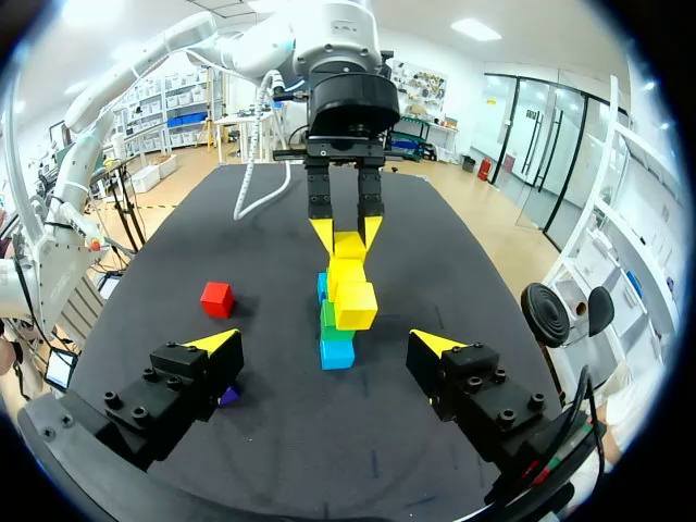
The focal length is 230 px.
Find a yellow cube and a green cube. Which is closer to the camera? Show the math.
Yellow cube: pixel (356, 301), depth ≈ 18.0 cm
Green cube: pixel (330, 334), depth ≈ 20.4 cm
Comparison: 18.0 < 20.4
Answer: yellow cube
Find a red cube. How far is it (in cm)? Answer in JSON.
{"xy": [215, 299], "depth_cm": 23.3}
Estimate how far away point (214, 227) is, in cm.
38.4
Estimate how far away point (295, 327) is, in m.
0.253
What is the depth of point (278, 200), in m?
0.477
